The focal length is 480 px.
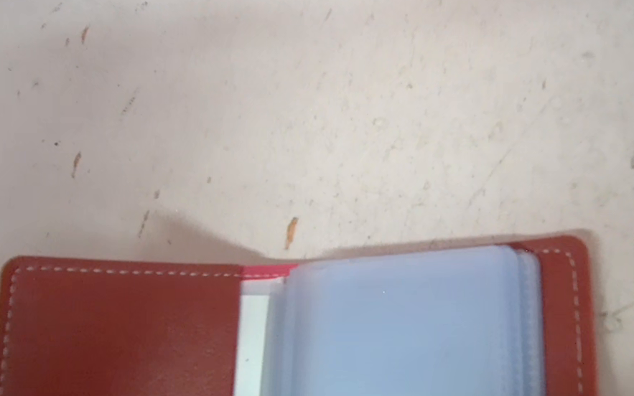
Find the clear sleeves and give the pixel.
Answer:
[395,376]

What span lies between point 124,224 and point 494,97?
143 mm

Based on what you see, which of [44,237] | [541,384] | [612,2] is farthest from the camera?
[44,237]

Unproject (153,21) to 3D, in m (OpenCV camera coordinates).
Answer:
(-0.065, -0.068, 0.231)

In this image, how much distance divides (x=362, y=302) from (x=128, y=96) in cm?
14.8

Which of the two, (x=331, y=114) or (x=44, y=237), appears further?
(x=44, y=237)

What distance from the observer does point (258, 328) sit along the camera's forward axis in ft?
0.48

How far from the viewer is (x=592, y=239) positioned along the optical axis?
10.1cm

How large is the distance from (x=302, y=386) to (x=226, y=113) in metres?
0.10

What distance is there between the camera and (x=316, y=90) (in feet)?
0.54

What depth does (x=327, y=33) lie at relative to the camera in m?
0.17

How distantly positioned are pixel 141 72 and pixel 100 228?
62 millimetres

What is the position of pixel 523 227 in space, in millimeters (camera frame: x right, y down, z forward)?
(51, 7, 112)

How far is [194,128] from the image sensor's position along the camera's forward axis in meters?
0.19

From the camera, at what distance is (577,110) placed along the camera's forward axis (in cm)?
11.2

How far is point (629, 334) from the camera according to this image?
0.298 feet

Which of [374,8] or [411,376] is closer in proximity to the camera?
[411,376]

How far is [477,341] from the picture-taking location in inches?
4.03
